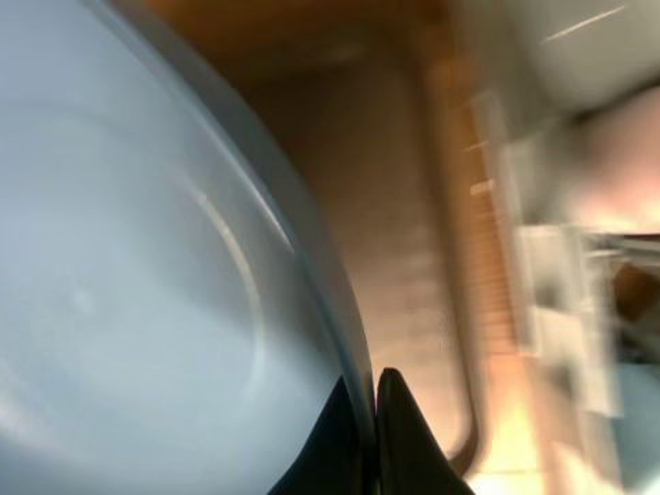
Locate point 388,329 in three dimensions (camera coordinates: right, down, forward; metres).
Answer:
(0.038, 0.052, 0.284)

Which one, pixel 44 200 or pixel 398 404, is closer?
pixel 398 404

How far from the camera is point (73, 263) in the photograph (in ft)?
0.44

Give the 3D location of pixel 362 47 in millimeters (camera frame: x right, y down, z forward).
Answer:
(20, -124, 274)

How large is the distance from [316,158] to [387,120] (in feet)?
0.16

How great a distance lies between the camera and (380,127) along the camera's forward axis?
276 mm

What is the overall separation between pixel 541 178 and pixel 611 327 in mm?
109

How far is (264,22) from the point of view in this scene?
285 mm

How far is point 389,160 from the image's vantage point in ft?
0.91

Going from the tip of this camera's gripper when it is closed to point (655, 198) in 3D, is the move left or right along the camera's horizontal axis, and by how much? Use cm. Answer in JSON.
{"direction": "right", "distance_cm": 11.9}

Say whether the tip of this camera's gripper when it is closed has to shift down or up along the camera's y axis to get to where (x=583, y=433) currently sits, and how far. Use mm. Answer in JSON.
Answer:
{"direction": "down", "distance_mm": 52}

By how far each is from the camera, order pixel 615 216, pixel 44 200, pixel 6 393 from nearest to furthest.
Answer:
1. pixel 44 200
2. pixel 6 393
3. pixel 615 216

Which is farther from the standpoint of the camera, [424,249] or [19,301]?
[424,249]

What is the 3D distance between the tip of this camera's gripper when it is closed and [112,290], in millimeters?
81

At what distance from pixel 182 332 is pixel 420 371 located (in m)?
0.19

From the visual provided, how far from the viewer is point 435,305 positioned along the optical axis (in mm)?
278

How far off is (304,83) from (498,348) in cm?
20.7

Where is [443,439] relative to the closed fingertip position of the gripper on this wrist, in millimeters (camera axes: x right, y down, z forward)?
(68, 89, 188)

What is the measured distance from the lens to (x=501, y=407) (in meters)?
0.28

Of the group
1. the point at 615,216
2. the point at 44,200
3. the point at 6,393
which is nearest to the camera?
the point at 44,200

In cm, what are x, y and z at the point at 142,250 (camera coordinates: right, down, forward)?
(-5.1, 0.1, 12.5)

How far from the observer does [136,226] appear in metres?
0.12

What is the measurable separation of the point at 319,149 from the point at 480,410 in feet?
0.64

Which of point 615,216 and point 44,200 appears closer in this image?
point 44,200

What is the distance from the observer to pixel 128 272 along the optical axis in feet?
0.42

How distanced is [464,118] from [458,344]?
140mm

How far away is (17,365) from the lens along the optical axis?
0.15 meters
